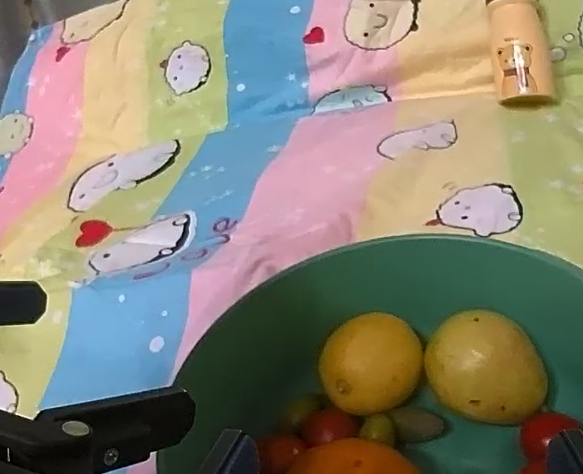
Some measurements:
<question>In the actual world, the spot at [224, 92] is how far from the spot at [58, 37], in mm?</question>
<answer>363 mm</answer>
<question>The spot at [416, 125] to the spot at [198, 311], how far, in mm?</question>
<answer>310 mm</answer>
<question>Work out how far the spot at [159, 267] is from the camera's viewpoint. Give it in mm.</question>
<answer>405 mm</answer>
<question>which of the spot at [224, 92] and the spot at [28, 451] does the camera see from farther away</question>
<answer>The spot at [224, 92]</answer>
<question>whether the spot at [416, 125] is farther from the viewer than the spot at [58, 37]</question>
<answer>Nope</answer>
